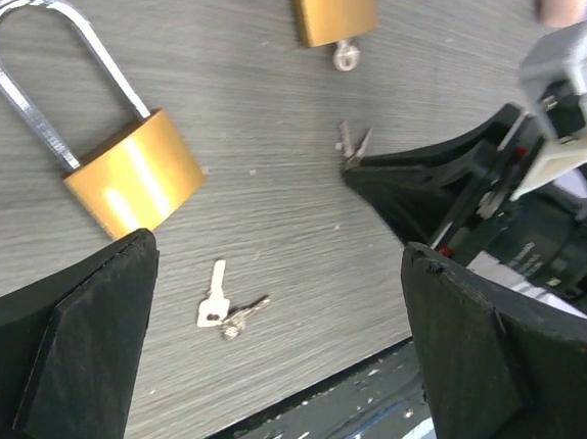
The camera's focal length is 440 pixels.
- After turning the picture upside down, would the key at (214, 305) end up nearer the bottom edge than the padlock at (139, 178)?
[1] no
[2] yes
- 1
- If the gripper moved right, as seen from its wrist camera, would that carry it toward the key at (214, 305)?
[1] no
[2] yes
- 1
